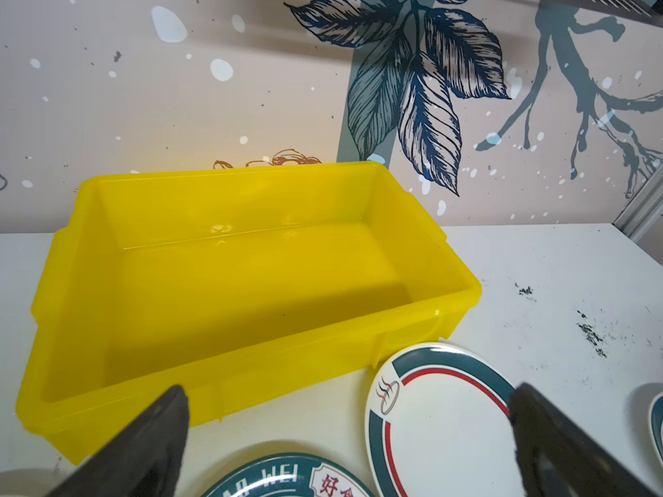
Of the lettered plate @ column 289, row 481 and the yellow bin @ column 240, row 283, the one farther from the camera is the yellow bin.
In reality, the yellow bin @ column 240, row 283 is 24.7 cm wide.
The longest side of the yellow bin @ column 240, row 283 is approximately 37.0 cm.
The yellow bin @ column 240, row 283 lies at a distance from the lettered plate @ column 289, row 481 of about 19.9 cm.
